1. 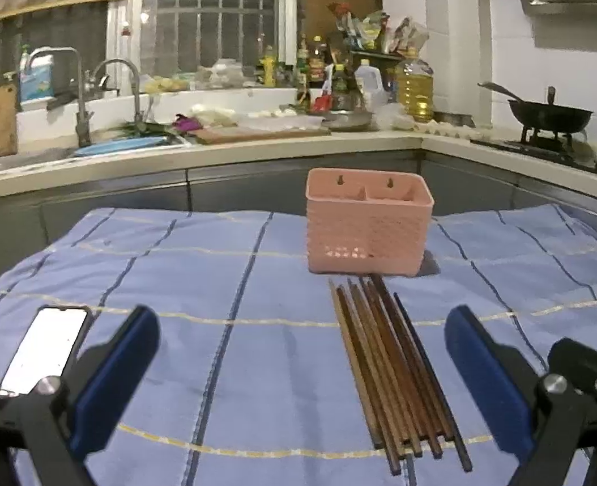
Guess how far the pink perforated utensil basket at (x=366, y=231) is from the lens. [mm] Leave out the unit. 434
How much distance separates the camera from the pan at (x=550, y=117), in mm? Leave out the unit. 784
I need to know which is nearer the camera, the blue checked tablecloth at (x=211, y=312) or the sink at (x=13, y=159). blue checked tablecloth
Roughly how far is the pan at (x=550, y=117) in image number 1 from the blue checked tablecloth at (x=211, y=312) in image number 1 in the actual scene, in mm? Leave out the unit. 1029
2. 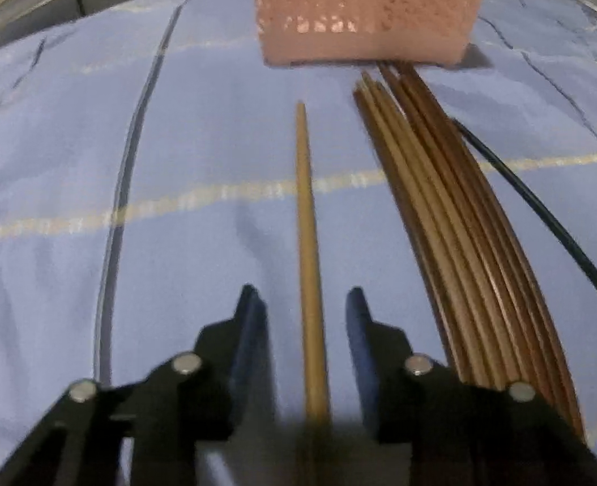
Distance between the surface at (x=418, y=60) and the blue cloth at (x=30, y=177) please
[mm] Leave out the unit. 272
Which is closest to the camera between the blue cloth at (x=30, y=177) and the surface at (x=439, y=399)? surface at (x=439, y=399)
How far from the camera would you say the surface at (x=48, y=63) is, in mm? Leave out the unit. 236
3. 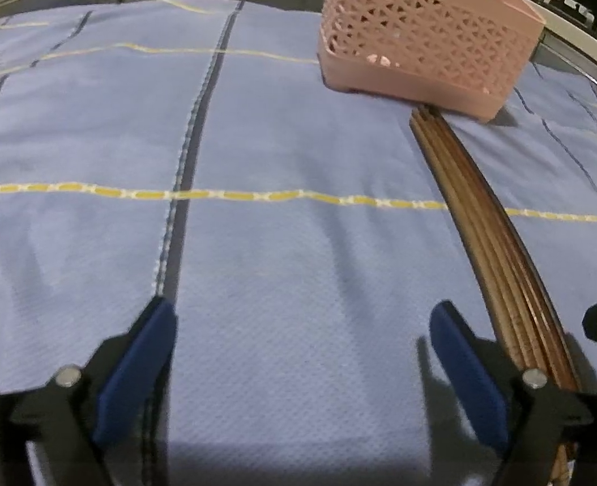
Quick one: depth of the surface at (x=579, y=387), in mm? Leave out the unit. 120
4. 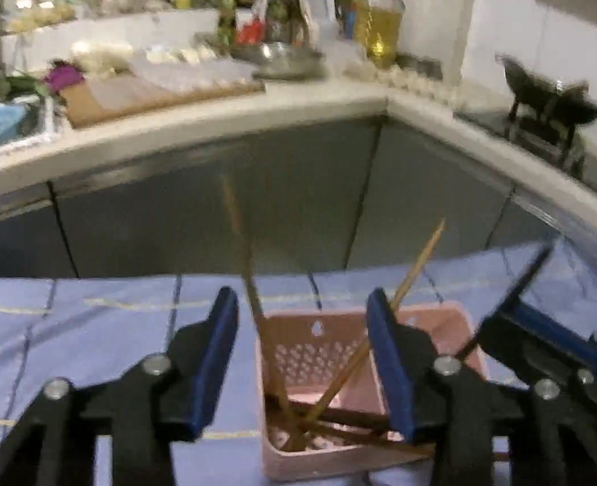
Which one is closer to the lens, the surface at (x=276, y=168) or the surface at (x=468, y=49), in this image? surface at (x=276, y=168)
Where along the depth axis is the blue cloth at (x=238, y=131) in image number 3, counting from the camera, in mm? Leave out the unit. 180
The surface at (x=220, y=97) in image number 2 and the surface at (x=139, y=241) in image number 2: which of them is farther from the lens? surface at (x=220, y=97) in image number 2
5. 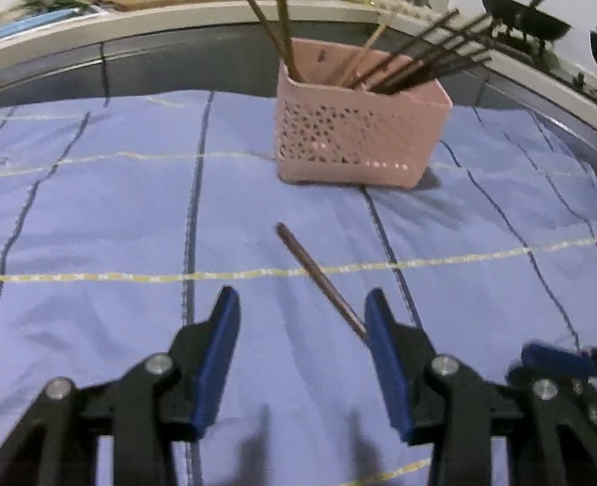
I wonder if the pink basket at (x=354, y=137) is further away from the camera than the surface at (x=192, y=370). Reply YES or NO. YES
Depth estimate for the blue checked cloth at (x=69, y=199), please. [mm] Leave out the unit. 268
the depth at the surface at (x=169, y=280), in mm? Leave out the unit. 237
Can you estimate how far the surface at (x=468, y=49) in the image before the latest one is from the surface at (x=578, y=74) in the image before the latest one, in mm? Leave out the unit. 422
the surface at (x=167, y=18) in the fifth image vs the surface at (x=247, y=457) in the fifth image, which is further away surface at (x=167, y=18) in the fifth image
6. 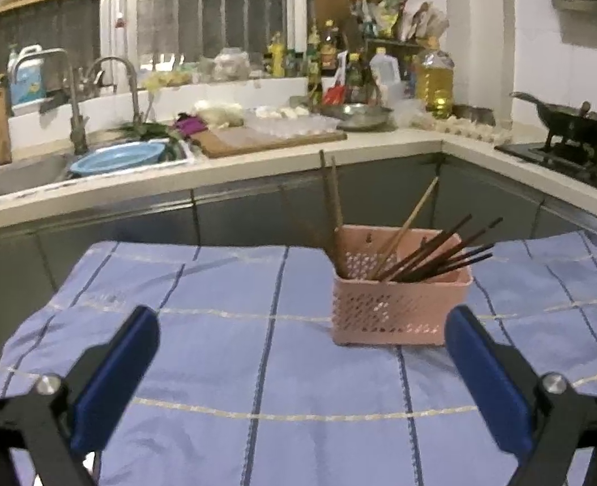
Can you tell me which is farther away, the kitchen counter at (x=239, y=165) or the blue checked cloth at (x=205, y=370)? kitchen counter
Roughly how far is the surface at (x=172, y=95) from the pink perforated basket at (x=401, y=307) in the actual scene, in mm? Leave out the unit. 1054
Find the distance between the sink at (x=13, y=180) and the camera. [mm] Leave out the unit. 823
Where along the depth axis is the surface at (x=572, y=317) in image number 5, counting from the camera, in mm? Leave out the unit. 260
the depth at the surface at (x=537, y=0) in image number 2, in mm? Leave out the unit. 358
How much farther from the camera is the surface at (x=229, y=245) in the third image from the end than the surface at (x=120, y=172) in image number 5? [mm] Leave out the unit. 419
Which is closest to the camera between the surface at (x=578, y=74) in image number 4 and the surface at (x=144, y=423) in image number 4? surface at (x=144, y=423) in image number 4
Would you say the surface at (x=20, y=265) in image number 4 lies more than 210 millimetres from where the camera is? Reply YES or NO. YES
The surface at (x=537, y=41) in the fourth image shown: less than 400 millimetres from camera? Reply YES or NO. NO
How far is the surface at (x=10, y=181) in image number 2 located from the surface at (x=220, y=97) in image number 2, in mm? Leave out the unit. 146
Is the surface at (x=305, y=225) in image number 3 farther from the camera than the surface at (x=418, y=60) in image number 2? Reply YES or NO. NO
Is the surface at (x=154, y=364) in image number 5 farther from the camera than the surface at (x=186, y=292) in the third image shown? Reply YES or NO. NO
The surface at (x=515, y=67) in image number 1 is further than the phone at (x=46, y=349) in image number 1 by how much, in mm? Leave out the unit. 836
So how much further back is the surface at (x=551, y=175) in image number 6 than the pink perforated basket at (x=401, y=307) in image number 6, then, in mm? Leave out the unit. 307
